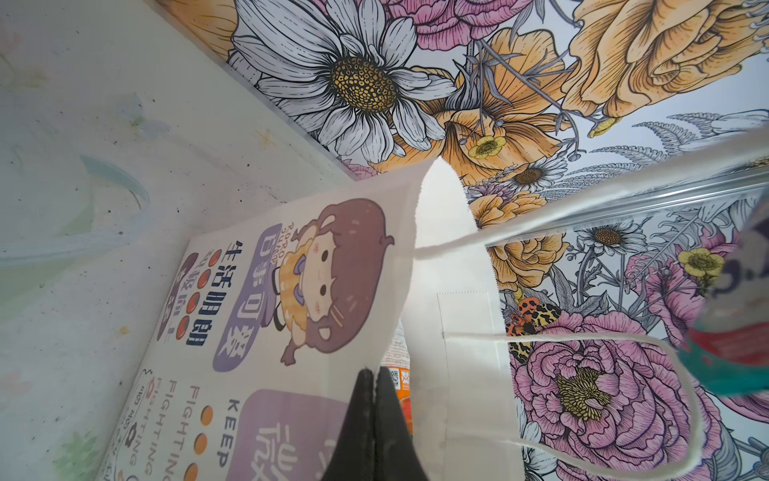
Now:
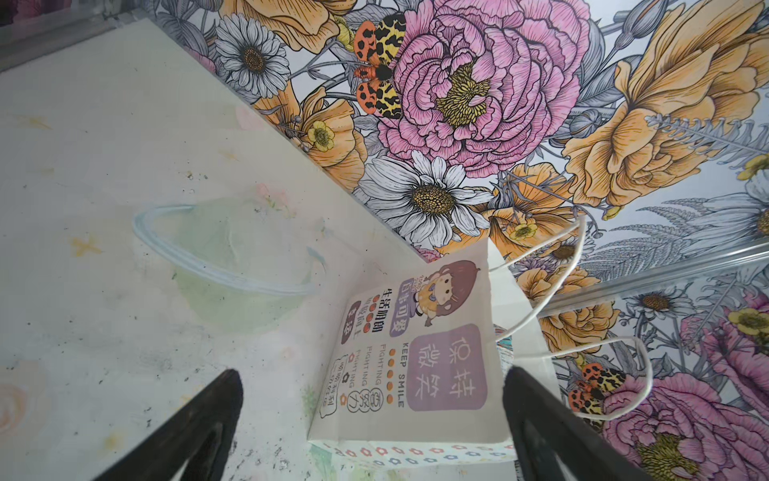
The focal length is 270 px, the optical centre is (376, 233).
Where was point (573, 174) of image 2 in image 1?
[577, 59]
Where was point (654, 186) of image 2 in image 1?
[672, 90]
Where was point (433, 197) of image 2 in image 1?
[365, 81]
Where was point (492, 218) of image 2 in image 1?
[449, 124]
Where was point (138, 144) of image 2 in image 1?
out of view
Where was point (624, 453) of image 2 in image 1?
[543, 385]
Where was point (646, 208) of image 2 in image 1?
[645, 124]
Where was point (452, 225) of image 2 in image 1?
[393, 132]
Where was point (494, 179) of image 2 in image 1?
[461, 56]
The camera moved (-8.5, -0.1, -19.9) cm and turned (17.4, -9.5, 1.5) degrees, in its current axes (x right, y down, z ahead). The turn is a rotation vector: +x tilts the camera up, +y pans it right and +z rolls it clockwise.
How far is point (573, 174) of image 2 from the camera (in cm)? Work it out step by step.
Match in image 1: (577, 59)
Lens distortion: small, but non-square pixels can throw off triangulation
Estimated depth ≈ 55.9 cm
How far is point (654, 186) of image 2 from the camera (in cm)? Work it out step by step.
Match in image 1: (672, 90)
Lens distortion: small, but non-square pixels can throw off triangulation
Estimated depth ≈ 55.8 cm
